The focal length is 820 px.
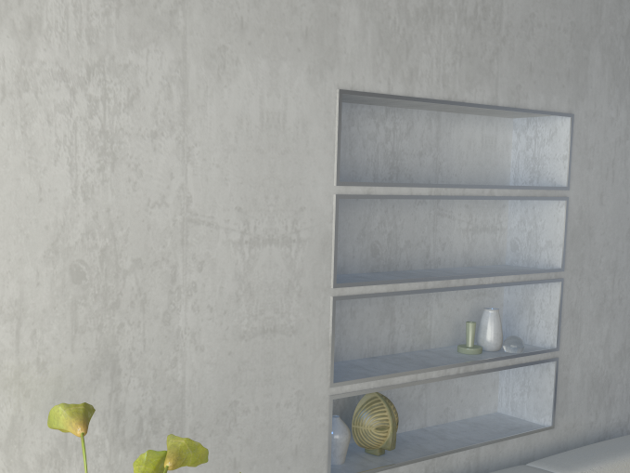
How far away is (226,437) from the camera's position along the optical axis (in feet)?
6.14

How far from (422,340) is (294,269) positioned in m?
0.75

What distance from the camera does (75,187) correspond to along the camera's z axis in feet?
5.28

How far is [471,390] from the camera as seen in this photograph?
2724 millimetres

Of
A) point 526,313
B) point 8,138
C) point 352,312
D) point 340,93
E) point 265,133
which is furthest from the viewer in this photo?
point 526,313

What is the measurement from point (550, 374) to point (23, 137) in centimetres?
182

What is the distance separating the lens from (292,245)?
1.96 meters

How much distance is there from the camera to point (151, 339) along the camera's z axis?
174cm

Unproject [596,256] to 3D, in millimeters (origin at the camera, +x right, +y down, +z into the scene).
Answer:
(906, 65, 2726)

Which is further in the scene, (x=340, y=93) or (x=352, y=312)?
(x=352, y=312)

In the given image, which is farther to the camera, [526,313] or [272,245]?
[526,313]

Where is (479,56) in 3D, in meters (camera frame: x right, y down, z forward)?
(0.45, -0.49, 2.31)

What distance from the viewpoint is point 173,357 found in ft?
5.81

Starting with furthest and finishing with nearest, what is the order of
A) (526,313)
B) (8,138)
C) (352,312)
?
(526,313), (352,312), (8,138)

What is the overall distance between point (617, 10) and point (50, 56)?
1874 mm

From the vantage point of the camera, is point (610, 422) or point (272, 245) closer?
point (272, 245)

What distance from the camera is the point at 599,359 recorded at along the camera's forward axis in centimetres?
278

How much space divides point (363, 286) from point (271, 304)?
288mm

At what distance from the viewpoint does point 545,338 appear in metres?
2.67

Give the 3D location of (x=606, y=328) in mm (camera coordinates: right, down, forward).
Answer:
(967, 308, 2795)

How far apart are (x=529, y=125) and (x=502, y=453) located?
1033 mm

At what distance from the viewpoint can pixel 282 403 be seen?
6.46 feet

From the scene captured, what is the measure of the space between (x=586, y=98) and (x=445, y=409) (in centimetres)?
107
